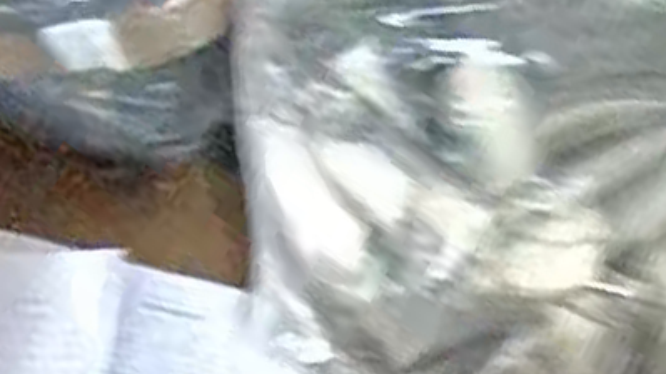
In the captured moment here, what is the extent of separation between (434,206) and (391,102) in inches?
1.71

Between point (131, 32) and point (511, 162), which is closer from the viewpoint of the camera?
point (511, 162)

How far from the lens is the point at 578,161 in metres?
0.48

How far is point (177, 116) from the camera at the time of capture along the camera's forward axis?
0.64 metres

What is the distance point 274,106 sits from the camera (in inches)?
20.35

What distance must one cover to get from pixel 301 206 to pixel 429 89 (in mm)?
77

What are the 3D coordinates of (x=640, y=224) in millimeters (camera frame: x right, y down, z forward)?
(114, 13, 482)

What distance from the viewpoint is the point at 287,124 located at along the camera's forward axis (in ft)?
1.68

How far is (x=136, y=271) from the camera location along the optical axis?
60.4cm

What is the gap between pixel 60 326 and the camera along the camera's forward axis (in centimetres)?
58.5

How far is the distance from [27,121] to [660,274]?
342mm

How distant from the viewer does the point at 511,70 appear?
0.48 metres

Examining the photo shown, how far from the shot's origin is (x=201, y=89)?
62.7 cm

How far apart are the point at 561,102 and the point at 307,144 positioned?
0.335 feet

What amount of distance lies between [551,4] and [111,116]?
0.25 m

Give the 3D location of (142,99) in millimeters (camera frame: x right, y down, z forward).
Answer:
(-97, -45, 630)

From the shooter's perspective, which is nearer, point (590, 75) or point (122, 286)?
point (590, 75)

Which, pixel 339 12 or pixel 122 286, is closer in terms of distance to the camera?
pixel 339 12

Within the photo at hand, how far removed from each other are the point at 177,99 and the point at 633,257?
0.826ft

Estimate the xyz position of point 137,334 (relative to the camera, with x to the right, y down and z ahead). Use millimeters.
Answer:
(-91, 69, 580)

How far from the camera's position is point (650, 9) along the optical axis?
0.50 metres
